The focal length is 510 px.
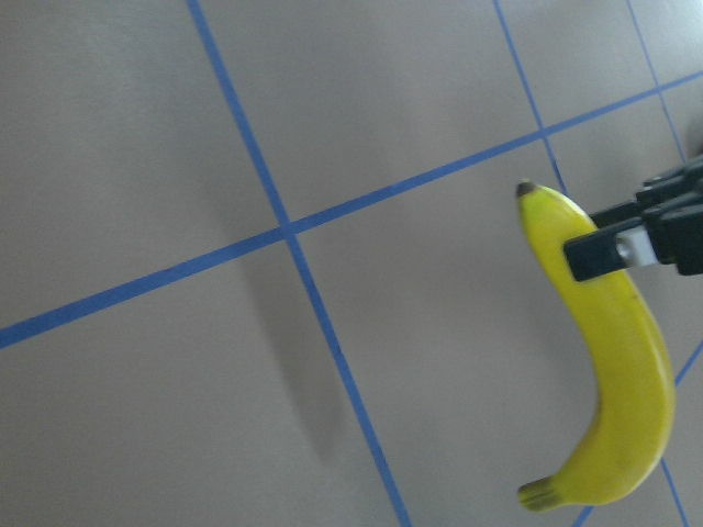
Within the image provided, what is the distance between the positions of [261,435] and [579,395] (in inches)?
15.57

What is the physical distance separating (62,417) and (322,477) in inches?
7.09

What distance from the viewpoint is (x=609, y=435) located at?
0.975ft

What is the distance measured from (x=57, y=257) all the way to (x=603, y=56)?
2.579 ft

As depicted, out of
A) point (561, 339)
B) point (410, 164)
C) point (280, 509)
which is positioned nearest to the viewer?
point (280, 509)

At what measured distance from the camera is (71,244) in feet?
1.00

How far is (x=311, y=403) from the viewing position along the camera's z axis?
1.243ft

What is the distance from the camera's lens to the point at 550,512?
517mm

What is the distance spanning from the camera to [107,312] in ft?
1.01

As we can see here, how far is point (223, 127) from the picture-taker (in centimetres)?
37.6

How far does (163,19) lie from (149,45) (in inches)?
1.00

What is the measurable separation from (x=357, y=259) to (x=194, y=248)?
0.451ft

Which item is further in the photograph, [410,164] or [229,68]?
[410,164]

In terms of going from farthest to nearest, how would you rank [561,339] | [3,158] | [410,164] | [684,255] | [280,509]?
[561,339], [410,164], [280,509], [3,158], [684,255]

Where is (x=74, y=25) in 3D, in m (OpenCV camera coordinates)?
(-0.178, -0.154, 0.326)

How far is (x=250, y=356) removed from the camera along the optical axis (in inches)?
14.08

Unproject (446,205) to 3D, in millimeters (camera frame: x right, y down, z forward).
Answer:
(94, -59, 504)

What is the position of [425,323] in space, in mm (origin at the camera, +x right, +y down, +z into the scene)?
(67, 52, 460)

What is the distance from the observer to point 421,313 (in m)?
0.46

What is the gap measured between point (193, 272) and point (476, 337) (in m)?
0.28

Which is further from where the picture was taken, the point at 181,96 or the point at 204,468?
the point at 181,96

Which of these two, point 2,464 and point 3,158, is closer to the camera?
point 2,464

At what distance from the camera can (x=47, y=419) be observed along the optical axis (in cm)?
28.1
